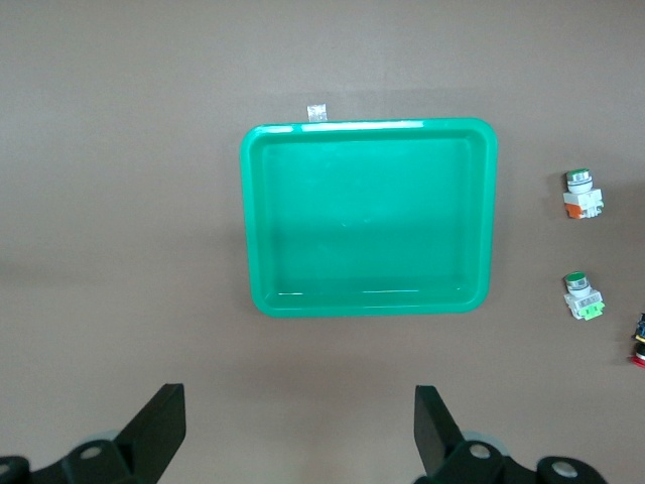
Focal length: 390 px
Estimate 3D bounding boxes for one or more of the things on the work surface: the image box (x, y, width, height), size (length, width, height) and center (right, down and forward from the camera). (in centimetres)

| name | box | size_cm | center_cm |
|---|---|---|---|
| green plastic tray | [241, 118, 256, 199] | [32.4, 25.8, 3.5] | [6.2, -2.7, 53.0] |

